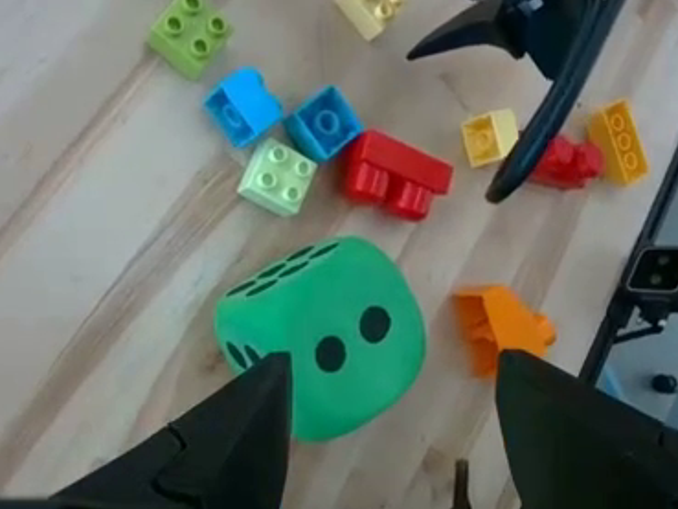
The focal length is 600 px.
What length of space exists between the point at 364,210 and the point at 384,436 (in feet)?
0.465

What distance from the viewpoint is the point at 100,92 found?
11.97 inches

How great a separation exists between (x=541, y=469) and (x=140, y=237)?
26.2 centimetres

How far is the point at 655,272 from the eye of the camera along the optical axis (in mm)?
458

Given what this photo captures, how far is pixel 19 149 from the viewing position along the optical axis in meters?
0.285

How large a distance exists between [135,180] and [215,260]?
0.059 metres

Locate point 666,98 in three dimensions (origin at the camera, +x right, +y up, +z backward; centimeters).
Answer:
(29.1, 13.9, -52.6)

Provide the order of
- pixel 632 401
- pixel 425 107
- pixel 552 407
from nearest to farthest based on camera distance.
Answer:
pixel 552 407 → pixel 425 107 → pixel 632 401

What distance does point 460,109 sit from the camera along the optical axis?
41.5 cm

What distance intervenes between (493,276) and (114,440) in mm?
265

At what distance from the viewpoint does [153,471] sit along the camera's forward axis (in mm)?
63

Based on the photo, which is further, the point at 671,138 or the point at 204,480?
the point at 671,138

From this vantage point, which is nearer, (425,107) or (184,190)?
(184,190)

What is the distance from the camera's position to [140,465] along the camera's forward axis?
0.064 metres

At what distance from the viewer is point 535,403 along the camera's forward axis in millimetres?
88

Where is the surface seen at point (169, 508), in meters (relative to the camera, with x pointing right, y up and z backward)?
(-0.016, -0.024, -0.055)

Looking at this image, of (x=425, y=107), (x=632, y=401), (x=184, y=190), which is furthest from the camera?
(x=632, y=401)

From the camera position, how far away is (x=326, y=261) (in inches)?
11.06

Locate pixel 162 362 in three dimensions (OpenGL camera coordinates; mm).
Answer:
(-92, -57, -310)

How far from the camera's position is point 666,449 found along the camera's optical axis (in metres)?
0.067

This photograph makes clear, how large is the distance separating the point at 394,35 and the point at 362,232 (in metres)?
0.133

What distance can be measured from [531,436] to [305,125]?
26.5 centimetres

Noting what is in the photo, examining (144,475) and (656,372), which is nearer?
(144,475)
